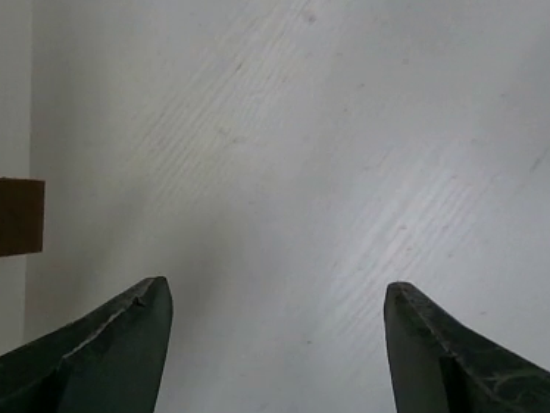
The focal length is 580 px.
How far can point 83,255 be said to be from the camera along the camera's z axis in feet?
0.876

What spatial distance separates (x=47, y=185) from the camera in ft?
0.870

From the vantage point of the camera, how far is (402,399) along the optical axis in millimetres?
127

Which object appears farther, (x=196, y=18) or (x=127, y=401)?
(x=196, y=18)

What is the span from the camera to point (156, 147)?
0.267 m

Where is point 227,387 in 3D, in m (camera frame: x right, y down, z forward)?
(-0.023, 0.086, 0.273)

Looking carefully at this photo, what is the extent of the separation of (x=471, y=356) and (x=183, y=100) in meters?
0.204

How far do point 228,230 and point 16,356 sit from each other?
178 mm

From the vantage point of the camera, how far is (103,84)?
26.5 centimetres

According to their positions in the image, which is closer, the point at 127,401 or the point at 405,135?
the point at 127,401

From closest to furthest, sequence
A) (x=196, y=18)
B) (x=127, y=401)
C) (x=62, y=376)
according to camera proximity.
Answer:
(x=62, y=376) → (x=127, y=401) → (x=196, y=18)

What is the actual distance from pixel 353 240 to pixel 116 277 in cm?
11.2

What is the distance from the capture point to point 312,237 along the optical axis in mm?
272

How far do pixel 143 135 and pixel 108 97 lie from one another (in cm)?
2.3

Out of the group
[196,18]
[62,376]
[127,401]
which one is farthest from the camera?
[196,18]

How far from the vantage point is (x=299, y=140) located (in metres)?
0.270

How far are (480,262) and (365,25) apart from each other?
0.411 feet

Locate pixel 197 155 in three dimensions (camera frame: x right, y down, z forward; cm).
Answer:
(-3.5, -2.3, 26.8)

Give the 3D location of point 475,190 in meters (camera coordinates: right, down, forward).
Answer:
(0.097, -0.008, 0.275)

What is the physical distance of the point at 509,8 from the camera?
0.894 ft

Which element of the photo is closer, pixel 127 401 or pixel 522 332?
pixel 127 401

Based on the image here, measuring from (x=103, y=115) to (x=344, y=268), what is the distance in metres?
0.131

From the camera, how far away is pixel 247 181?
10.61 inches
